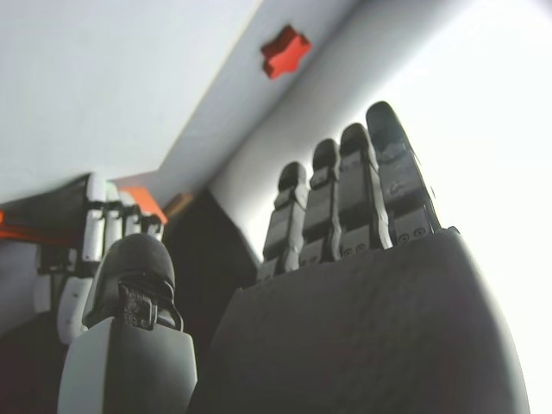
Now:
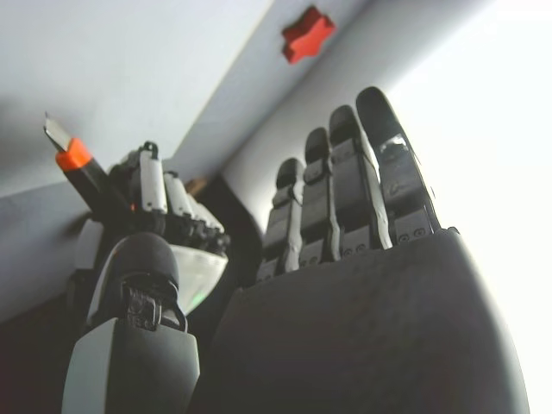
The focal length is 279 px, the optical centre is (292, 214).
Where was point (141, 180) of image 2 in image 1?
moved
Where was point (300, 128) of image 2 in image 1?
[286, 143]
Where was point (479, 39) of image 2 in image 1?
[447, 52]
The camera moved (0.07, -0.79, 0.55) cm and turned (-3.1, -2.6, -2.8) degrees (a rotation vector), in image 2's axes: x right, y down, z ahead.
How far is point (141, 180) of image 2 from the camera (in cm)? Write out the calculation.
Same point in image 1: it moved, so can't triangulate
Depth by eye ≈ 17.4 cm
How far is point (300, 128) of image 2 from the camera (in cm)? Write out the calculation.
Same point in image 1: (286, 143)
Lens distortion: small
With the camera's turn undone = (286, 143) rotated by (3.1, 2.6, 2.8) degrees = (303, 127)
Shift in x = 303 - 300 = 3 px, too small to triangulate
Depth by eye ≈ 52.3 cm
